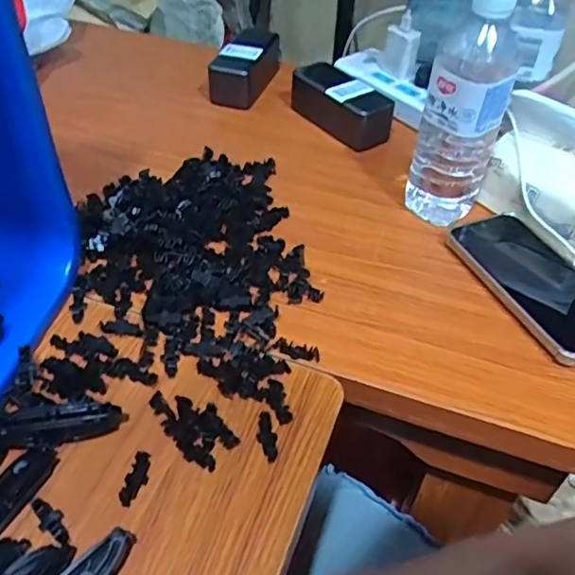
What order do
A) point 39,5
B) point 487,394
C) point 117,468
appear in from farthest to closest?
point 39,5, point 487,394, point 117,468

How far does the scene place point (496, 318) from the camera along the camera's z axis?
48.3 centimetres

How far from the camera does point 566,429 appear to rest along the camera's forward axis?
41.6 cm

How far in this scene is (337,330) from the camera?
0.473 m

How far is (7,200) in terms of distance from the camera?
0.437 m

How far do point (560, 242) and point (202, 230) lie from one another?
12.85 inches

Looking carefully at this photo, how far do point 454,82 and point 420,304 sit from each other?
0.182 m

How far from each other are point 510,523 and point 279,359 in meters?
0.380

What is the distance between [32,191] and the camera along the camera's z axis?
0.435 m

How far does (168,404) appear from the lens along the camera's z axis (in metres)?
0.415

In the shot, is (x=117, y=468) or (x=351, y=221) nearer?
(x=117, y=468)

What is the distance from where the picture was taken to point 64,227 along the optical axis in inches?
18.15

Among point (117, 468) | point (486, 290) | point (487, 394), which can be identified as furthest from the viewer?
point (486, 290)

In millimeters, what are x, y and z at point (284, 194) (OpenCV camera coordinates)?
(-3, -95, 598)

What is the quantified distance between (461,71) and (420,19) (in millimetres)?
1355

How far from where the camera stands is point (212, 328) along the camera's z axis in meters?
0.462

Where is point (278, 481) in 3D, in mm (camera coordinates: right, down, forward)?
(-6, 125, 377)

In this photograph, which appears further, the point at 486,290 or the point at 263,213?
the point at 263,213

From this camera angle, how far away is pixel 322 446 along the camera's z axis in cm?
39.5

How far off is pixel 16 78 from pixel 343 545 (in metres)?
0.467

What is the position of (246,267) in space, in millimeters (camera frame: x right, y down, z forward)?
(-36, -18, 504)

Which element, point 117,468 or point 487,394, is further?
point 487,394

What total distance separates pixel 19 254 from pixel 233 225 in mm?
185
